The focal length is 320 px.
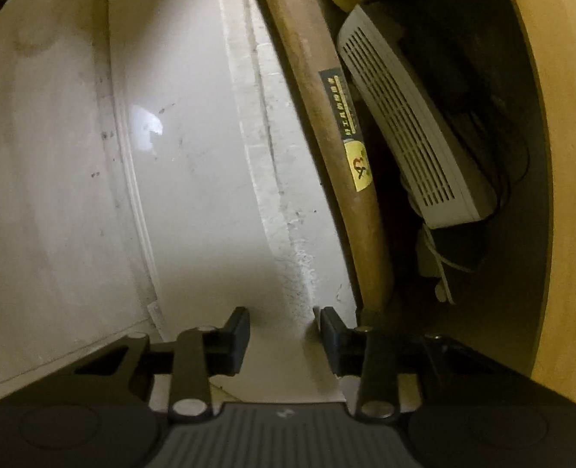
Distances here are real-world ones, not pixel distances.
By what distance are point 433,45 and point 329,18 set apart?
7.8 cm

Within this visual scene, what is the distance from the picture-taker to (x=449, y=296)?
202 millimetres

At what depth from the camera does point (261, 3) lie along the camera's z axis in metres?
0.143

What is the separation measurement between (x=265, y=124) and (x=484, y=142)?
144 millimetres

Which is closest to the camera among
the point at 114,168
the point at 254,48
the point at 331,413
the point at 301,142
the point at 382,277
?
the point at 331,413

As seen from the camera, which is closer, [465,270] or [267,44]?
[267,44]

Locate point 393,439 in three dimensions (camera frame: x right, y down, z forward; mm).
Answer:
(19, 36, 46)

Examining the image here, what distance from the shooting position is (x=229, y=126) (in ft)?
0.499

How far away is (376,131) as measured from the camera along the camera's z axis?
0.204 meters

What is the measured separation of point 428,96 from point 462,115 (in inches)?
1.12

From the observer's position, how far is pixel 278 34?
5.97 inches

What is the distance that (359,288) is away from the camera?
21.7 centimetres

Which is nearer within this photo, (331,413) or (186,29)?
(331,413)

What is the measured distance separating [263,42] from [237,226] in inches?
3.99

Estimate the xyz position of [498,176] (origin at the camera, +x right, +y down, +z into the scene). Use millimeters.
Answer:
(141, -39, 180)

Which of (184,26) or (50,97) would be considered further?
(50,97)

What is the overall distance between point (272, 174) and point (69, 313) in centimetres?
23.1

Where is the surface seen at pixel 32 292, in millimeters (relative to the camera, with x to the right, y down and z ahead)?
(-223, 51, 211)

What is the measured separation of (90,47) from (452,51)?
0.316 metres

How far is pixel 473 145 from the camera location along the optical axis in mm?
172

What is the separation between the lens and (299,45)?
144 millimetres

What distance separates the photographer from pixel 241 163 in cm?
15.5

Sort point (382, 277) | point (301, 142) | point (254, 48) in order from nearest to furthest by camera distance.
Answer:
1. point (254, 48)
2. point (301, 142)
3. point (382, 277)
